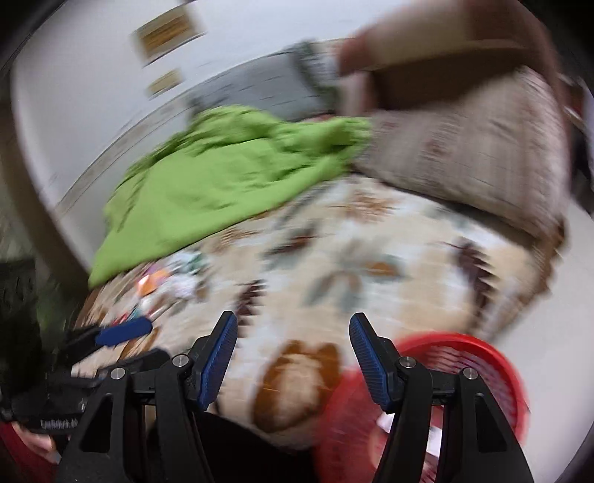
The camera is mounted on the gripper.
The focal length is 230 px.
Prompt: What's the camera's distance to the point at column 142, row 158 (cm)? Just the number.
Response: 74.3

Prompt: Give an estimate of the distance between the point at column 179, row 305 and the point at column 167, row 284. Answer in cm. Just the number.
Response: 8.2

Prompt: Please determine whether the point at column 167, row 284 is closer to the camera than the point at column 388, row 371.
Response: no

Prompt: Which one's further back, the point at column 206, row 268 or the point at column 179, row 305?
Response: point at column 206, row 268

Prompt: Using depth, how far is the point at column 388, row 371 from the point at column 433, row 170 (cm)? Just the number.
Response: 44.6

Prompt: How far is the point at column 218, row 87 from me, looking through this camera (cm)? Just the number.
Response: 73.3

Prompt: How far are the point at column 142, row 158 and the point at column 218, row 87 from each other (cm)? Just the number.
Response: 44.2

